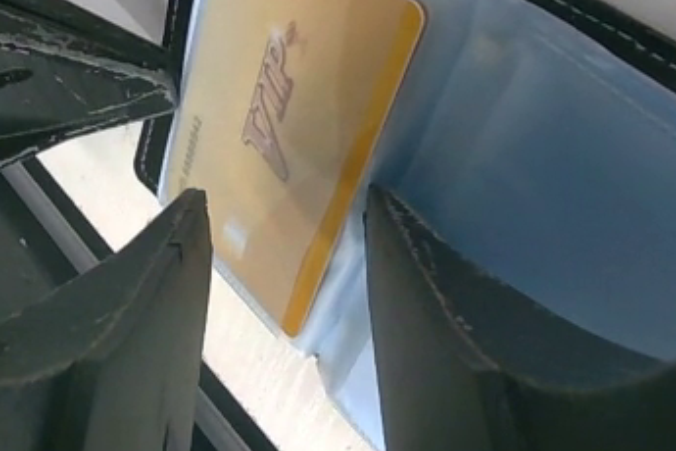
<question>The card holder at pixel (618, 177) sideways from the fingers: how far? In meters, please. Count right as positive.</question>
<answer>0.050</answer>
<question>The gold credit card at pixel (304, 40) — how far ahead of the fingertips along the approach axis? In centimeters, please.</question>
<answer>2.7</answer>
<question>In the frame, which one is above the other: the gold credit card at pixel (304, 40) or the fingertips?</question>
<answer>the gold credit card at pixel (304, 40)</answer>
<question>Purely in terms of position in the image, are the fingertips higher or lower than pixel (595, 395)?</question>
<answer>higher</answer>
